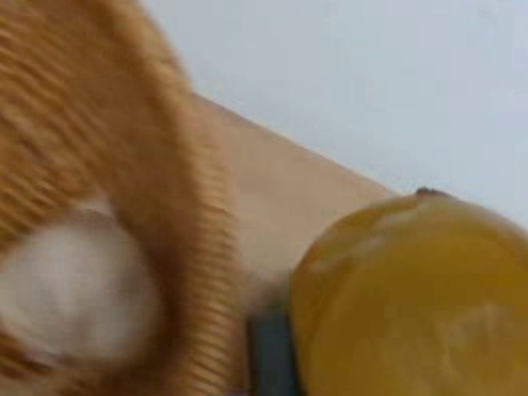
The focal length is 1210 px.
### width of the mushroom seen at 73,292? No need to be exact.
4 cm

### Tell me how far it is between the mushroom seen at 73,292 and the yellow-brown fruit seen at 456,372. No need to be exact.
18 cm

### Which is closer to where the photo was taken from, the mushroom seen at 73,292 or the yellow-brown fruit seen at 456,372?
The yellow-brown fruit

